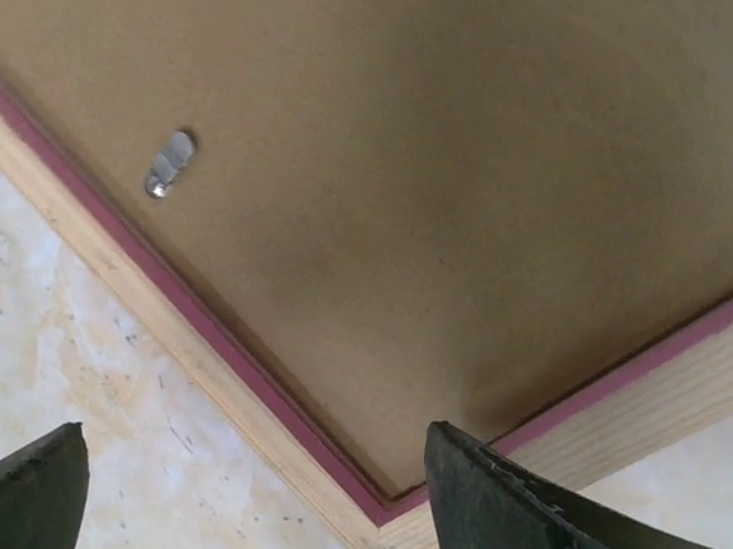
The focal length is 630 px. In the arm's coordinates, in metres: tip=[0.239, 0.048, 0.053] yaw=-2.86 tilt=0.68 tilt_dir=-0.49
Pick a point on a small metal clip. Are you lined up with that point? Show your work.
Small metal clip: pixel (171, 160)
Going straight down, the gripper lands at: (308, 389)
Error right in the image ~ -0.039 m
Error up in the image ~ 0.057 m
Image right, in the arm's axes = (cos(yaw), sin(yaw)) = (cos(-2.86), sin(-2.86)) = (-0.961, -0.278)
Image up, in the arm's axes = (-sin(yaw), cos(yaw)) = (0.278, -0.961)
Move = error right * image right + error up * image up = -0.039 * (-0.961, -0.278) + 0.057 * (0.278, -0.961) = (0.053, -0.044) m
Target = tip + move = (0.239, 0.048) + (0.053, -0.044) = (0.292, 0.004) m
Length of the move = sqrt(0.053**2 + (-0.044)**2) = 0.069 m
Lined up (within 0.02 m)? 0.069 >= 0.02, so no
